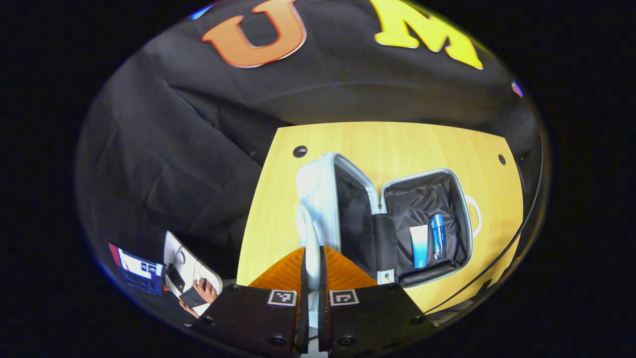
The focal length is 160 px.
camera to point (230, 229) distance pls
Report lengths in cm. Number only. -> 101
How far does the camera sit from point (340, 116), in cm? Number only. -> 54
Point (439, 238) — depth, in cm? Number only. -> 29
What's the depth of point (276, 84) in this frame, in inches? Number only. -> 16
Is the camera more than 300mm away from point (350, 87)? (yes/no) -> yes
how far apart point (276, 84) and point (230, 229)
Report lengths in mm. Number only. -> 1097
